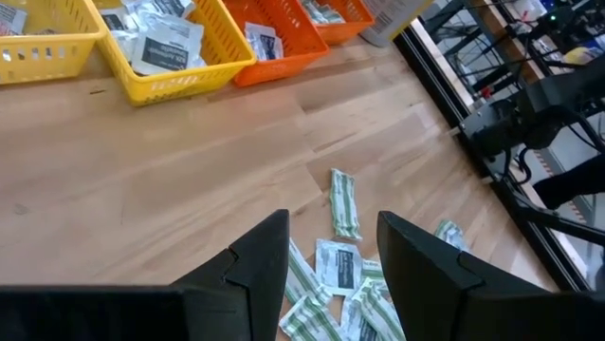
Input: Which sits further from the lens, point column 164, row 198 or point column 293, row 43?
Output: point column 293, row 43
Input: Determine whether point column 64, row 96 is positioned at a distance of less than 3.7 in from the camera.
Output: no
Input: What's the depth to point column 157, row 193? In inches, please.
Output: about 9.6 in
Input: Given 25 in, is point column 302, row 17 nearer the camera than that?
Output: yes
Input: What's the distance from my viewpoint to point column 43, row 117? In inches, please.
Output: about 8.8 in
